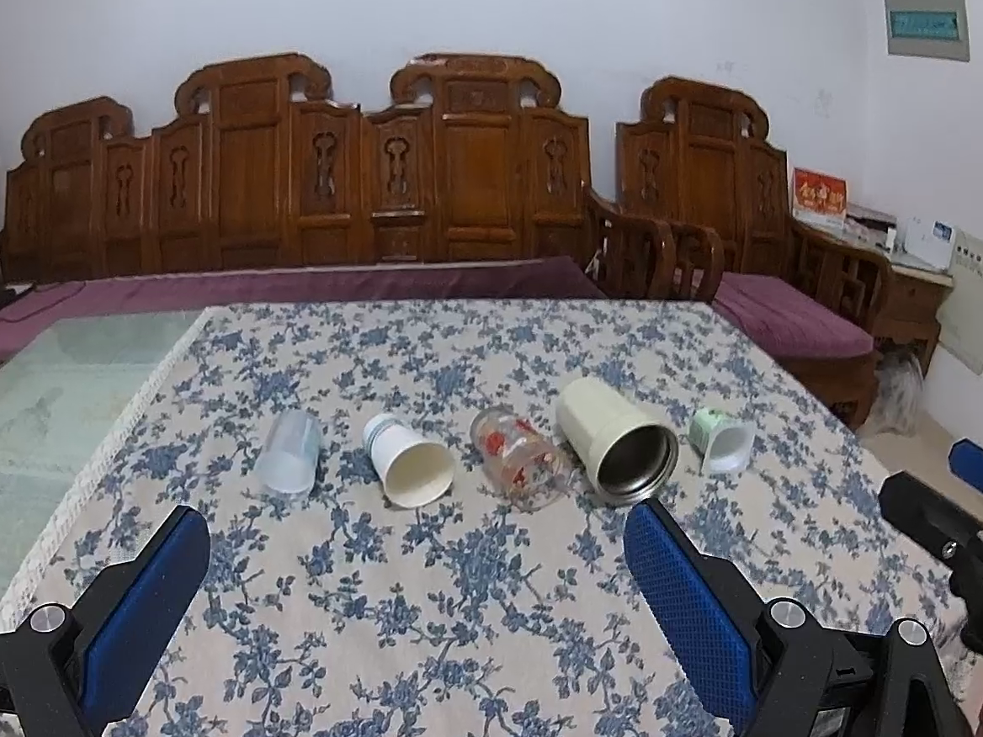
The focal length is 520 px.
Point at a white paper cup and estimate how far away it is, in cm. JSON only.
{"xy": [417, 467], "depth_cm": 46.5}
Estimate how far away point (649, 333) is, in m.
0.819
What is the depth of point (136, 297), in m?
1.343
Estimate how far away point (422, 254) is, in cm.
154.4
